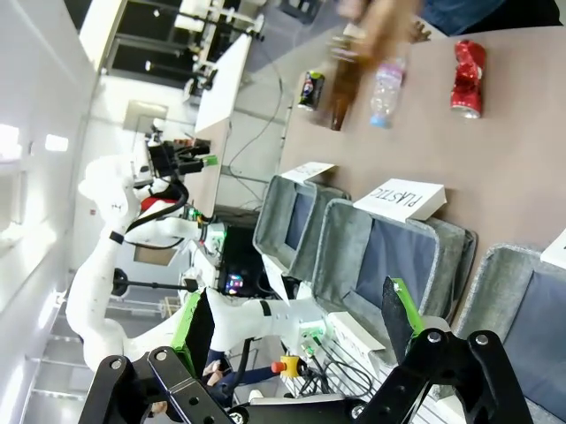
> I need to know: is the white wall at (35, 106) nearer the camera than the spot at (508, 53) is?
no
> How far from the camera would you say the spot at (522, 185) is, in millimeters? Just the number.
364
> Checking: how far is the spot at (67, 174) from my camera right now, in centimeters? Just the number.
454.0
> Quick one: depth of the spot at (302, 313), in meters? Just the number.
0.948
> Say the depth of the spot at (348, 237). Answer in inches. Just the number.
25.9
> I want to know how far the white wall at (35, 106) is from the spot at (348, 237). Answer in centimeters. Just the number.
359.8
